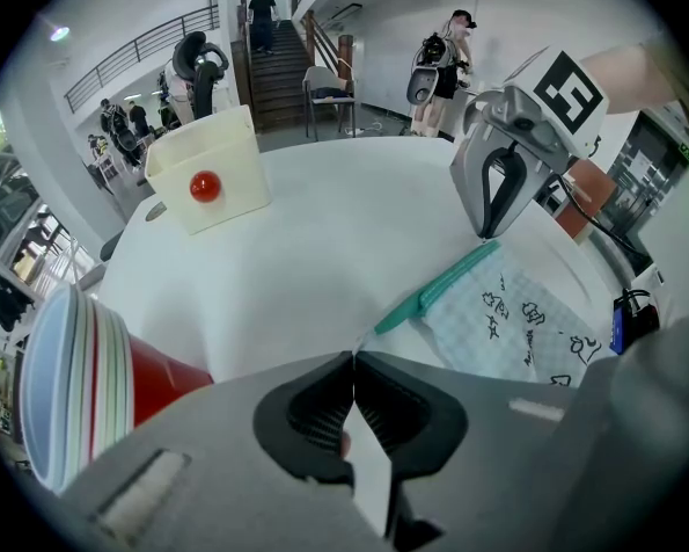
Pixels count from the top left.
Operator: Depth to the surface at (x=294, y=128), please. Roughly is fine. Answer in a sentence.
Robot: The image puts the surface at (x=294, y=128) at a depth of 186 cm.
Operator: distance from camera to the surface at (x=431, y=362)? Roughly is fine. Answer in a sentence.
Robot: The depth of the surface at (x=431, y=362) is 11 cm.
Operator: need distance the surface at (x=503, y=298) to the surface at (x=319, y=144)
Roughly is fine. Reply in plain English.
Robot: Straight-line distance, the surface at (x=503, y=298) to the surface at (x=319, y=144): 39 cm.
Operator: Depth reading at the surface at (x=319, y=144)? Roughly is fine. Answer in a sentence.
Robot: Along the camera's viewing axis, the surface at (x=319, y=144) is 30 cm out.
